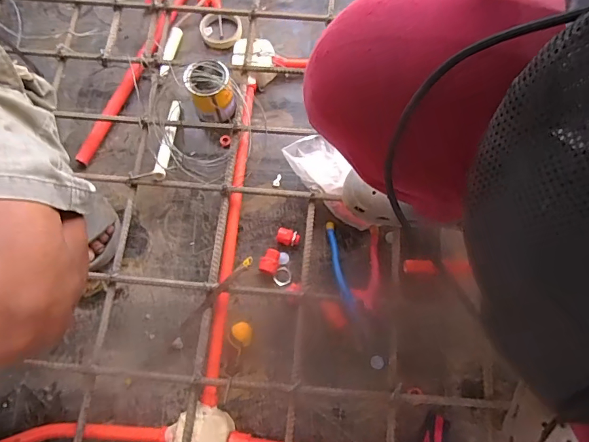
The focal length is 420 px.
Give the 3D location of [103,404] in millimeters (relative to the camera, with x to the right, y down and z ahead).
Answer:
(-321, 308, 707)

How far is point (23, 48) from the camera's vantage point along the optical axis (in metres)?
0.869

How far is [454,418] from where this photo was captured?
0.680 m

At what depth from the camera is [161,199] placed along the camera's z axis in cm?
82.8

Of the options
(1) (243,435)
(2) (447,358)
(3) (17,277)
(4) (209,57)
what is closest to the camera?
(3) (17,277)

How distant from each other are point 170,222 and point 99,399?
0.328 metres

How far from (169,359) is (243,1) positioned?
83.7cm

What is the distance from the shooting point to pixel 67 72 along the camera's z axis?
955 mm

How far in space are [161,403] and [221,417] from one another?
0.404ft

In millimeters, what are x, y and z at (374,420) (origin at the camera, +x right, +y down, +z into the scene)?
(132, 331, 699)

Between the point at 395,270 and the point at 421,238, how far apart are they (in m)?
0.090

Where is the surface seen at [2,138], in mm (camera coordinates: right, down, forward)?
(-295, -83, 425)

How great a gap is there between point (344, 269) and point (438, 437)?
30.6 centimetres

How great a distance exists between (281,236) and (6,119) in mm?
452

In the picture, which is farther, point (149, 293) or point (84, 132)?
point (84, 132)

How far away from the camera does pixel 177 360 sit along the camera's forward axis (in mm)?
732

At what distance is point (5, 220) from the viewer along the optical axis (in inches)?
14.69

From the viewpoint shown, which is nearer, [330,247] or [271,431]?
[271,431]

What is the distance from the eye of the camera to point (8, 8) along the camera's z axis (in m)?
0.956

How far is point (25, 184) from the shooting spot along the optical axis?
40.2 cm

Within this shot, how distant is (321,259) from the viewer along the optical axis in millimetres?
785

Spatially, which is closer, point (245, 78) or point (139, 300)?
point (139, 300)

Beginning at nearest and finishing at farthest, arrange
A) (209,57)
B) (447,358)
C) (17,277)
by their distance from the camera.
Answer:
1. (17,277)
2. (447,358)
3. (209,57)
